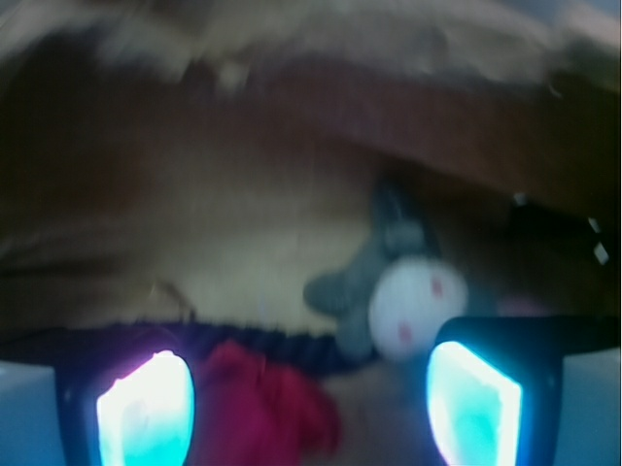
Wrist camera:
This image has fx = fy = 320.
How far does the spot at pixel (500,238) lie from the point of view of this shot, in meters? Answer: 0.133
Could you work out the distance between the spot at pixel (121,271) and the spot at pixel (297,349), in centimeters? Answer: 8.3
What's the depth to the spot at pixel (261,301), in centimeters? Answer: 13.6
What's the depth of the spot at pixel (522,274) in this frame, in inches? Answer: 5.0
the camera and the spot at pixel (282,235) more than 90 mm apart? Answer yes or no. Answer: Yes
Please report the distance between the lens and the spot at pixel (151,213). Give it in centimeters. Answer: 13.1
